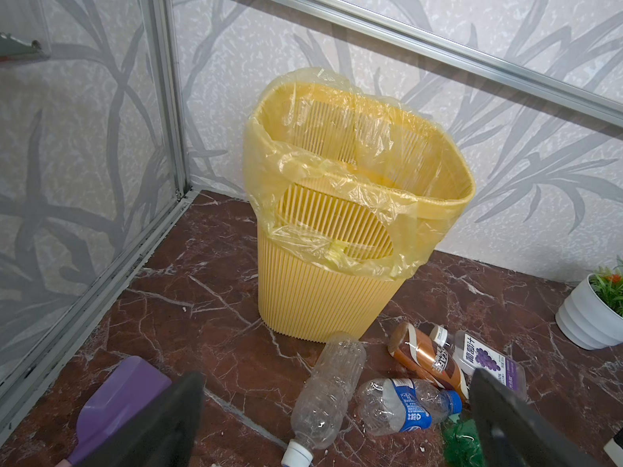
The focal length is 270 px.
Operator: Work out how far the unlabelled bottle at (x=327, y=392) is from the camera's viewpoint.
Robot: 33.7 centimeters
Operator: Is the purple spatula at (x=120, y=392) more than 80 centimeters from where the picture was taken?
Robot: nope
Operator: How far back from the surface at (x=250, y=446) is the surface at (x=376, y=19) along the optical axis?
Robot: 7.7 centimeters
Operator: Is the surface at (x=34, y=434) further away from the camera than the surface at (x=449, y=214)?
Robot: yep
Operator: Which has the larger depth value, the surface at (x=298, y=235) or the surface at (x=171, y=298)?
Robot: the surface at (x=171, y=298)
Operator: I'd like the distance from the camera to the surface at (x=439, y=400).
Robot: 38.3 centimeters
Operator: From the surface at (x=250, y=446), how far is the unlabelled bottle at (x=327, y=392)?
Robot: 11.0 centimeters
